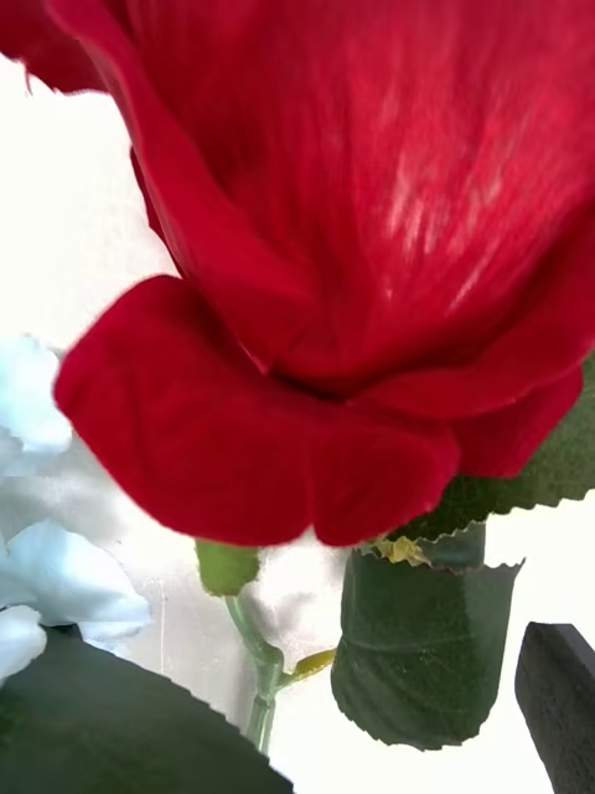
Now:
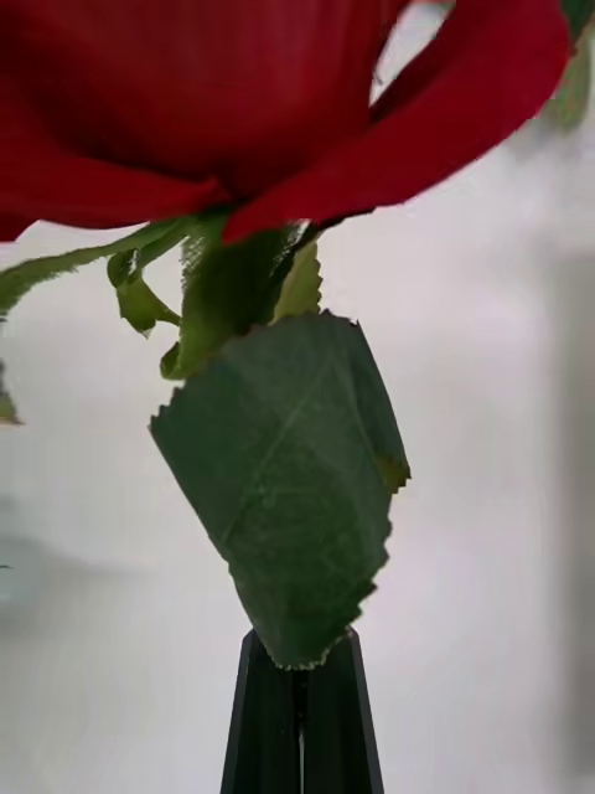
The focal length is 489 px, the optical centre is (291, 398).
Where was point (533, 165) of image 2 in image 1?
out of view
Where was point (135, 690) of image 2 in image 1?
out of view
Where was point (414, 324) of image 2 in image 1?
out of view
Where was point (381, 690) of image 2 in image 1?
out of view
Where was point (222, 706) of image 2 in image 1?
out of view
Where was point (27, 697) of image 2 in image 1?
out of view
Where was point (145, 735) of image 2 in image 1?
out of view
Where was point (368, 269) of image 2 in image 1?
out of view
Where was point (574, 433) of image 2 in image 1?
out of view
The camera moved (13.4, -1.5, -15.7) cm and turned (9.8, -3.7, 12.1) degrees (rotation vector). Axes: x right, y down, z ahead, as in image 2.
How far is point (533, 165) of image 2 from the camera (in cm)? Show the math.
In image 1: out of view, so can't triangulate
Depth by eye ≈ 24.2 cm
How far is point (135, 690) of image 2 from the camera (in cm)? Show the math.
In image 1: out of view, so can't triangulate
Depth by eye ≈ 26.8 cm
